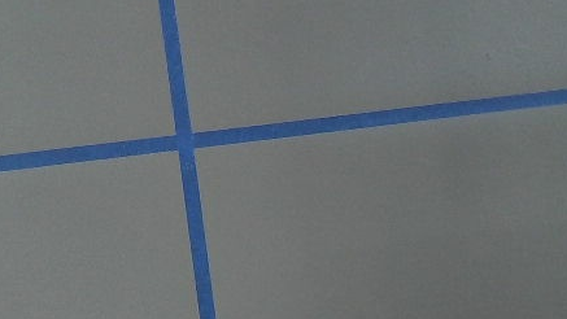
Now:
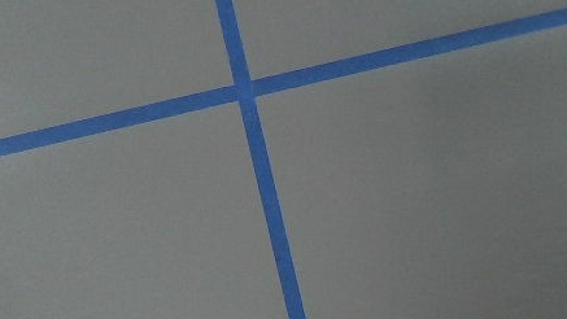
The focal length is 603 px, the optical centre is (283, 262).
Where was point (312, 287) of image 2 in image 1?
out of view
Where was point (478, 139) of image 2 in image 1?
[394, 208]
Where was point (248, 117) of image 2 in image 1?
[185, 165]
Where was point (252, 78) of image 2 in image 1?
[193, 131]
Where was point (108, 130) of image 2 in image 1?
[52, 164]
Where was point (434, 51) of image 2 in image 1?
[361, 124]
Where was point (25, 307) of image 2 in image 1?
out of view
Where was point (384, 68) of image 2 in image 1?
[315, 134]
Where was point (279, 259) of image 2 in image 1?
[201, 301]
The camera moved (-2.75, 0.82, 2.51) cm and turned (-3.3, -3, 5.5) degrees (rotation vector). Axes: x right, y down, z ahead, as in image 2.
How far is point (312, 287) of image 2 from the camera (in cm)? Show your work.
Match in image 1: out of view, so can't triangulate
Depth ~ 35.8 cm
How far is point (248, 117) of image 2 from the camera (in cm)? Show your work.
Match in image 1: (185, 165)
Lens distortion: small
Corrected for the turn = (185, 165) rotated by (3.3, 3, -5.5) degrees = (206, 138)
Parallax in x = 206 - 248 = -42 px
Pixels from centre = 206 - 283 = -77 px
Depth = (focal length * move right - pixels from centre * move ahead) / parallax = (603 * (-2.75) - (-77) * 2.51) / (-42) = (-1658.25 - (-193.27)) / (-42) = -1464.98 / (-42) = 34.9 cm
